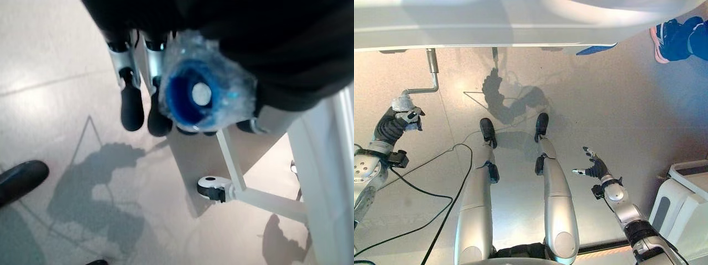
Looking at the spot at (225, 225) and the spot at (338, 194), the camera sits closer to the spot at (338, 194).
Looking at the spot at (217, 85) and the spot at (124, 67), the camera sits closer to the spot at (217, 85).
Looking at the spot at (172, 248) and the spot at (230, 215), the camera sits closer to the spot at (172, 248).
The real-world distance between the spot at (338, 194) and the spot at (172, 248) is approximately 61 centimeters.
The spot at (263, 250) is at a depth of 102 centimeters.
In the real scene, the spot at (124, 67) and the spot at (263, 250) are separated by 125 centimeters, point to point.
